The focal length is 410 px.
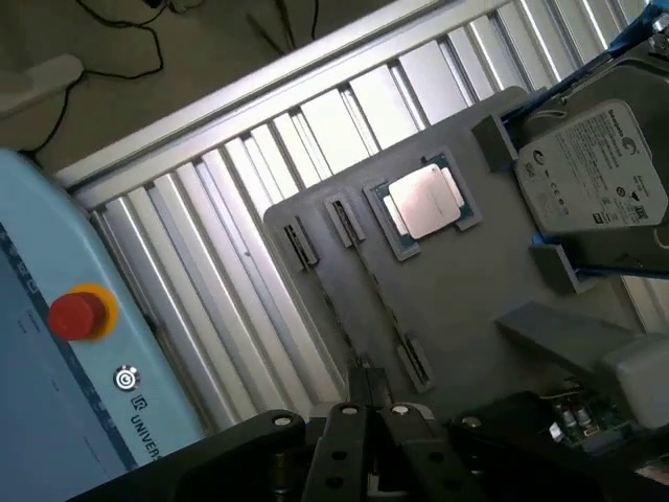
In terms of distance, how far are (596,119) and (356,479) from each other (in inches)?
7.62

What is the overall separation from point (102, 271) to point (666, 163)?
1.003 feet

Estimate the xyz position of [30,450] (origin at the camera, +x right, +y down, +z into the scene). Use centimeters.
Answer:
(-20.5, 13.2, 27.6)

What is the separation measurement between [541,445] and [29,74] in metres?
1.480

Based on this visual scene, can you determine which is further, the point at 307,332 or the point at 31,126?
the point at 31,126

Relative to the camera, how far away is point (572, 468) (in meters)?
0.081

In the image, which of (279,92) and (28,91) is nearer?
(279,92)

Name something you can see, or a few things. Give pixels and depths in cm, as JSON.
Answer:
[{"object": "red button", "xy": [78, 315], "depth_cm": 24.6}, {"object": "ram", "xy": [377, 299], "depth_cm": 29.5}, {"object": "processor", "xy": [423, 200], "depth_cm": 27.9}, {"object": "hard drive", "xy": [596, 178], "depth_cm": 20.7}, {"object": "grey parts tray", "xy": [461, 293], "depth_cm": 29.3}]

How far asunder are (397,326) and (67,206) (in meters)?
0.235

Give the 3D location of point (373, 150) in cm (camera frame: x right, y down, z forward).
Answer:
(2.9, -7.7, 30.1)

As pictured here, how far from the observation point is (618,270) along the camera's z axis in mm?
228

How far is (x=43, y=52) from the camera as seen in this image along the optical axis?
3.774 ft

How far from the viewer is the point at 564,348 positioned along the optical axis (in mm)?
205

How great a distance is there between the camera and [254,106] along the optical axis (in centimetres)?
30.2

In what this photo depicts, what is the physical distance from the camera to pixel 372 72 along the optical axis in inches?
11.75

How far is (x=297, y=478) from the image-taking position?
9.8cm

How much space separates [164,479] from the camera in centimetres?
7.7

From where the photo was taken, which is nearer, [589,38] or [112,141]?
[589,38]
